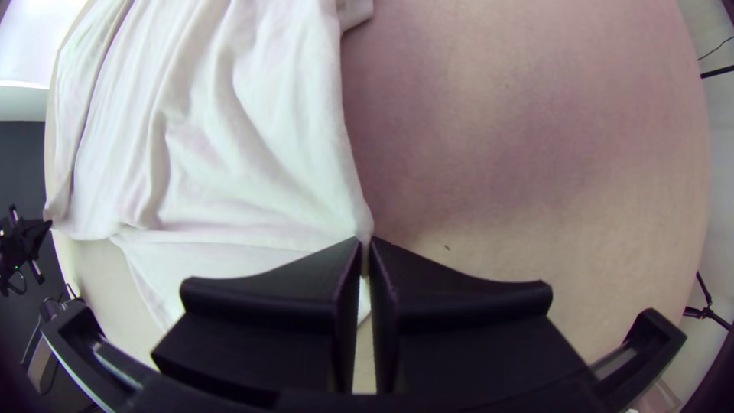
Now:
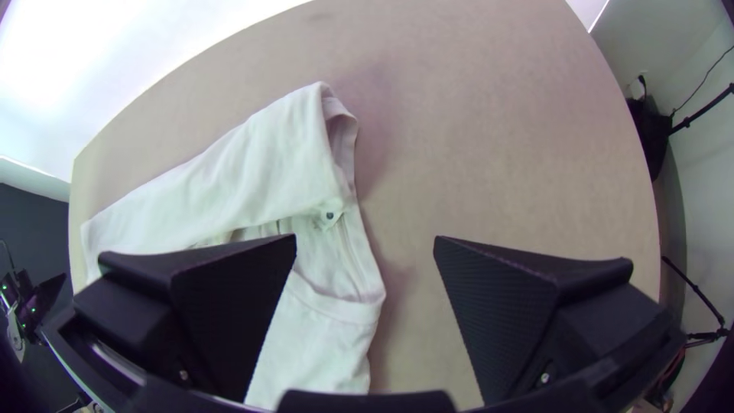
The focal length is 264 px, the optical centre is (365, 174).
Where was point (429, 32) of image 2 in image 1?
out of view
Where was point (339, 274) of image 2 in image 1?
out of view
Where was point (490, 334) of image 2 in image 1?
on the gripper
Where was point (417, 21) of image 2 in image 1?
out of view
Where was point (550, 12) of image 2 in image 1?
out of view
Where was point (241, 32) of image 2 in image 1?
out of view
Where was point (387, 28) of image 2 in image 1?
out of view
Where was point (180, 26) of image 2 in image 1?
out of view
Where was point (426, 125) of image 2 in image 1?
out of view
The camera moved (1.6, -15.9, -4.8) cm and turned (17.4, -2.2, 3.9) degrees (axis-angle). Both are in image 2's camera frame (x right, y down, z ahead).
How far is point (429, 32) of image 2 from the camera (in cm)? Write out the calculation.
In image 1: out of view, so can't triangulate
Depth by eye ≈ 22.4 cm
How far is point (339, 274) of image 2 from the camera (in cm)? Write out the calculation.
In image 1: out of view, so can't triangulate
Depth by eye ≈ 19.2 cm
